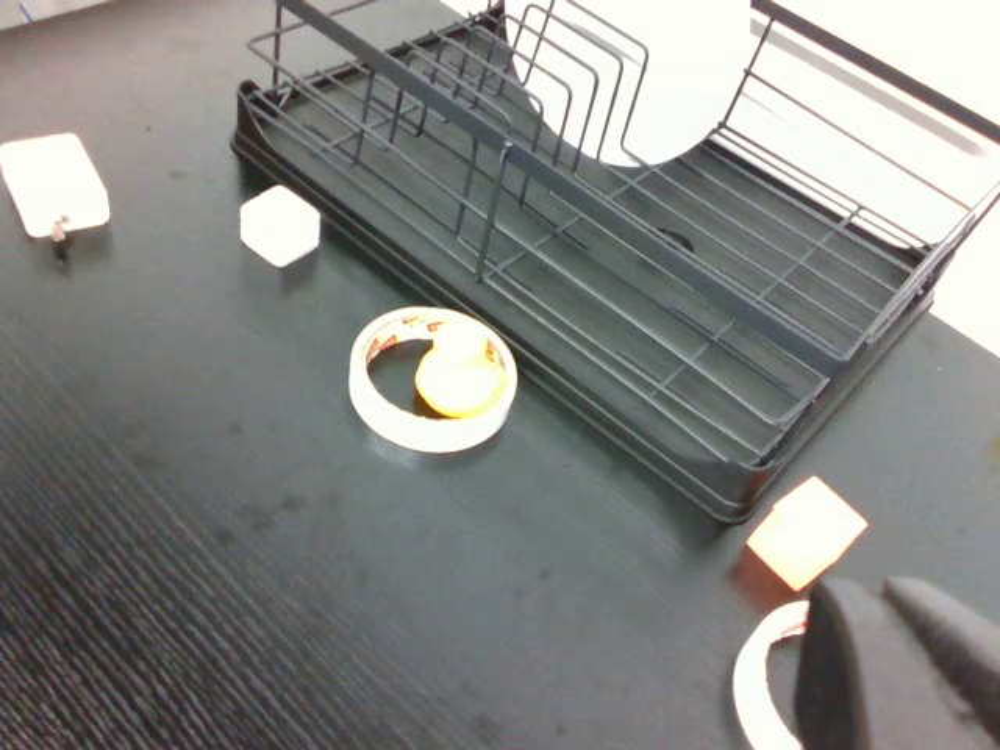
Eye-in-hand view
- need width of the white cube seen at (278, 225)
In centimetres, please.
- About 4.7 centimetres
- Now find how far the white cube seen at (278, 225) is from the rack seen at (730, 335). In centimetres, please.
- About 29.8 centimetres
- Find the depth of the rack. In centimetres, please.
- About 63.0 centimetres
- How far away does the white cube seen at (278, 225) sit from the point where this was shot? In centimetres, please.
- About 57.0 centimetres
